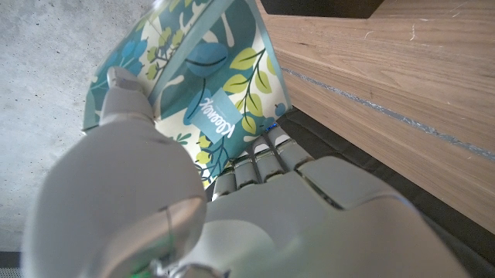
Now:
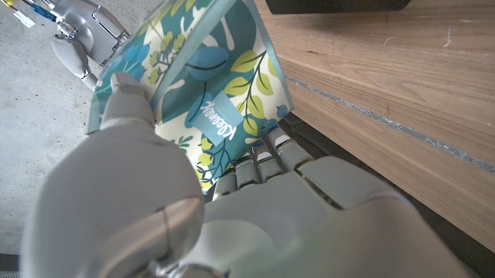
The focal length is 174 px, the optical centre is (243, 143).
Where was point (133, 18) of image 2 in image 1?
[127, 13]
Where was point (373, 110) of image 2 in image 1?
[359, 95]
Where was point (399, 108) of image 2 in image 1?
[380, 92]
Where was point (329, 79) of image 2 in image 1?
[319, 68]
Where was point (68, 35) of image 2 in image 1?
moved
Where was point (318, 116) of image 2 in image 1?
[311, 103]
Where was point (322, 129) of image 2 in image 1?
[315, 115]
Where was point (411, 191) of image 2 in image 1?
[394, 167]
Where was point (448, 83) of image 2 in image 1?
[416, 69]
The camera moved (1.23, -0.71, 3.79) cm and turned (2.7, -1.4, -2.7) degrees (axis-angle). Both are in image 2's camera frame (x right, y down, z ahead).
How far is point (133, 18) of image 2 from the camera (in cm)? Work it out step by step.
Match in image 1: (127, 13)
Lens distortion: small, but non-square pixels can throw off triangulation
Depth by eye ≈ 70.7 cm
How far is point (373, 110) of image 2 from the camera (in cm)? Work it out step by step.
Match in image 1: (359, 95)
Lens distortion: small
Corrected for the turn = (359, 95) rotated by (-2.7, 1.4, 2.7) degrees = (366, 109)
Disparity in x = 366 - 373 = -7 px, too small to triangulate
Depth by eye ≈ 33.8 cm
